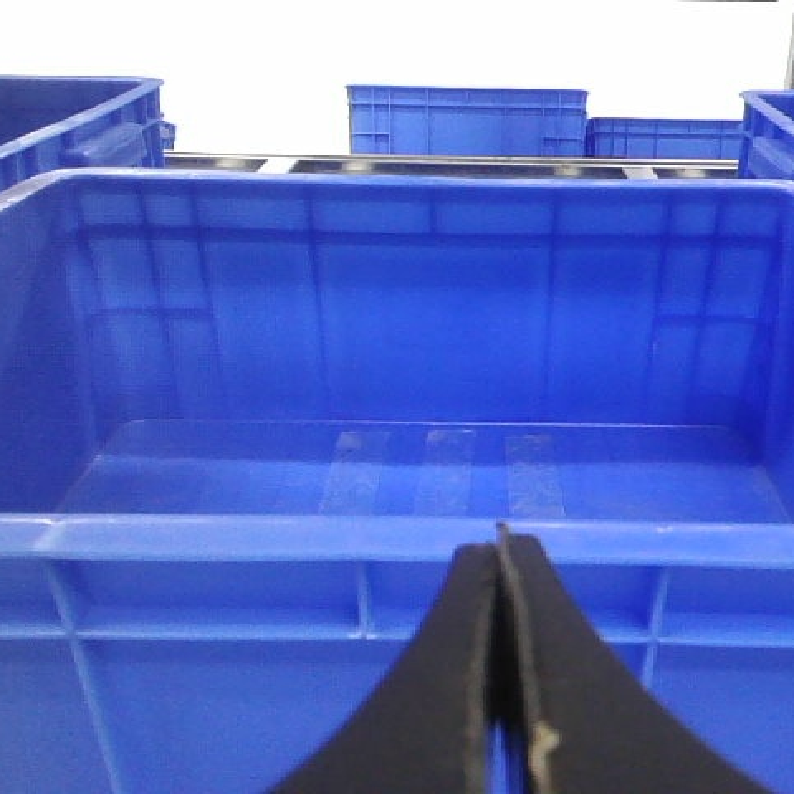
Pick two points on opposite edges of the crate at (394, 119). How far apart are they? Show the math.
True size ≈ 42.3 cm
Edge pixels: (351, 120), (584, 122)
Size in the image = sqrt((584 - 351)^2 + (122 - 120)^2) = 233 px
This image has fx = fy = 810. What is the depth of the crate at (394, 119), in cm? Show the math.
Distance from the camera = focal length * true size / size in the image = 810 * 42.3 / 233 = 147.1 cm
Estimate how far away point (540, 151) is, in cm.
150.3
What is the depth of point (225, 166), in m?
1.106
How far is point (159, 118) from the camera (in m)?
0.733
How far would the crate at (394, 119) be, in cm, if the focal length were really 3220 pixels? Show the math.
Distance from the camera = focal length * true size / size in the image = 3220 * 42.3 / 233 = 584.6 cm
